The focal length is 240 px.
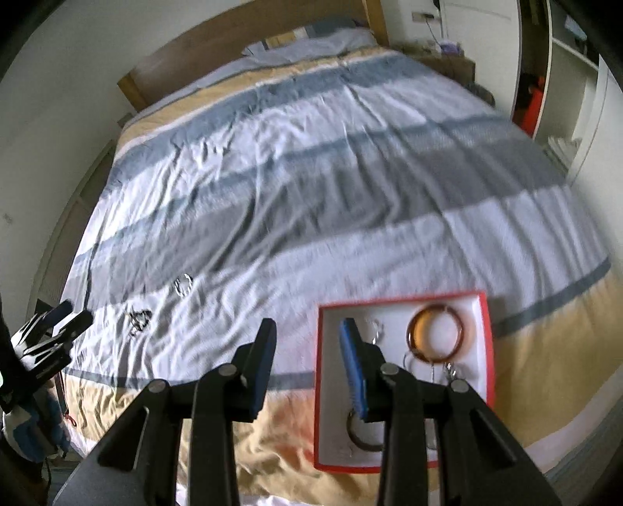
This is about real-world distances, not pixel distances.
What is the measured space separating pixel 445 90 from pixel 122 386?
1.131m

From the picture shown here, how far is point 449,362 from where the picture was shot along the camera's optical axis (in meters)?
0.234

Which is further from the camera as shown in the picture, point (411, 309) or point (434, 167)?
point (434, 167)

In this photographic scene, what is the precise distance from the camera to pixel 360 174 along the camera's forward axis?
405 millimetres

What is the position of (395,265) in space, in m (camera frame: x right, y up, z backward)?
(0.118, -0.005, -0.309)

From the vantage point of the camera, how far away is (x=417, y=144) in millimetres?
410

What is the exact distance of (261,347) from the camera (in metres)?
0.094

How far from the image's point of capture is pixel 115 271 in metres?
0.495

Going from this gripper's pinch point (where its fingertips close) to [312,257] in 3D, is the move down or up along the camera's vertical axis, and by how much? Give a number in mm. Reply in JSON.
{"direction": "up", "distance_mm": 43}

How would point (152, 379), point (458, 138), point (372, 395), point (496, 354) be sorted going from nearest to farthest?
point (372, 395), point (496, 354), point (152, 379), point (458, 138)

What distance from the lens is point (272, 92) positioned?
76.0 cm

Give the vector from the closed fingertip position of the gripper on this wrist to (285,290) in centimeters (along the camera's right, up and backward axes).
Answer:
(-3.4, -0.5, -21.5)

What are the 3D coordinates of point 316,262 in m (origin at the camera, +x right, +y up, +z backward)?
(0.012, -0.002, -0.348)

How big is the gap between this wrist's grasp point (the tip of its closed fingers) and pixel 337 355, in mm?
177

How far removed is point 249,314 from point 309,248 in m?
0.133

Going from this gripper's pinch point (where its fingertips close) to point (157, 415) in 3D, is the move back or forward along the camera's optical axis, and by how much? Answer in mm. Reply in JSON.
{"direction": "back", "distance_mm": 79}

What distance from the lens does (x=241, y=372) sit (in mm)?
78

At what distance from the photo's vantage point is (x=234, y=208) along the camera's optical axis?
461mm

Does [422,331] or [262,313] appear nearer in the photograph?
[422,331]

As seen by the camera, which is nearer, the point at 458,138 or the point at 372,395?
the point at 372,395

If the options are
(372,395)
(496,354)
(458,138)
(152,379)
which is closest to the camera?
(372,395)

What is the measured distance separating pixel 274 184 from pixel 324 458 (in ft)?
1.551

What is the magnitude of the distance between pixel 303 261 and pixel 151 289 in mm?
333

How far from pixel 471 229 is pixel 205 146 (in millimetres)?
767

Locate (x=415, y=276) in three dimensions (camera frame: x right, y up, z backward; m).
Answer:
(0.142, -0.020, -0.294)

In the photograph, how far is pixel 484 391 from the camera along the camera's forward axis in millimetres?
195

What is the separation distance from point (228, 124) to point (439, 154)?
2.245 feet
